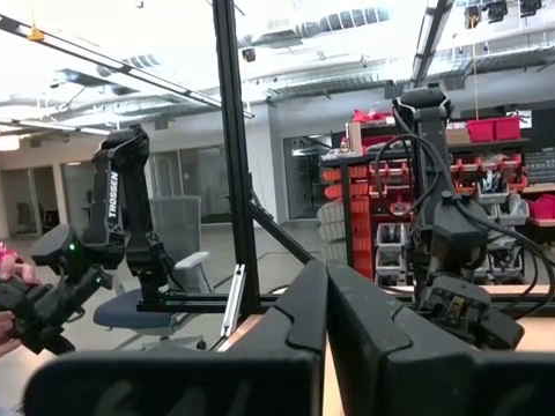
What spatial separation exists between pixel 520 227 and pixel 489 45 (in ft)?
9.91

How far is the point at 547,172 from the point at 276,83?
10.562ft

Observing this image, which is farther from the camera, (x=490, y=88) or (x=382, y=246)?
(x=490, y=88)

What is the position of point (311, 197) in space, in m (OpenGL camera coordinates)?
(0.483, 0.151, -5.246)

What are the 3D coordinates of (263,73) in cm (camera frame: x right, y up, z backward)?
(-17.5, 166.8, -465.2)

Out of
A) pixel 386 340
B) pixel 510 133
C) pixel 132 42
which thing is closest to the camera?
pixel 386 340

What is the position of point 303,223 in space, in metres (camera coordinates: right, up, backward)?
(0.366, -0.219, -5.192)

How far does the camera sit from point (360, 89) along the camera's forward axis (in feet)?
16.73

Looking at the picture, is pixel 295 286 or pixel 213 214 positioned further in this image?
pixel 213 214

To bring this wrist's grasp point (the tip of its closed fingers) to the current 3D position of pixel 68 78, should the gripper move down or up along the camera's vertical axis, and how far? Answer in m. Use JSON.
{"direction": "up", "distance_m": 1.522}

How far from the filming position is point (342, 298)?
0.265ft

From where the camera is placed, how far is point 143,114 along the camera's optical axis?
528.7 cm

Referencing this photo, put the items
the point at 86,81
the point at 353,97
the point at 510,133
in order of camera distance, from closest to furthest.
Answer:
the point at 510,133 → the point at 86,81 → the point at 353,97

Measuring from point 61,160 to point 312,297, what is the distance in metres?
5.94

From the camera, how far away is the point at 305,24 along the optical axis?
11.542ft

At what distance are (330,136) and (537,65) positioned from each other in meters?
2.63

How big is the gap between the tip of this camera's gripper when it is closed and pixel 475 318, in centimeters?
34.7

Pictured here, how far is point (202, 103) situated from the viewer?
515.4cm

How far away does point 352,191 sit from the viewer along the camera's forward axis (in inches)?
110.60

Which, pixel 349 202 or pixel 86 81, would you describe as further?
pixel 86 81

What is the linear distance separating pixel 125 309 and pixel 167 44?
3.06 metres

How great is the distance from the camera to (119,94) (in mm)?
4948

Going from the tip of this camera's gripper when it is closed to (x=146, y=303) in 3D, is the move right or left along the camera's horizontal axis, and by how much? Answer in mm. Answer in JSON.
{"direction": "left", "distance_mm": 319}

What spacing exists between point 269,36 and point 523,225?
108.04 inches

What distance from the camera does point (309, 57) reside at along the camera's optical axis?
4.53 meters

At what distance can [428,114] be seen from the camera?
0.58 metres

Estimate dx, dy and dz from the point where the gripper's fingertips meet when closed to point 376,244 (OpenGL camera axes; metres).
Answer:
(0.690, -0.240, -2.526)
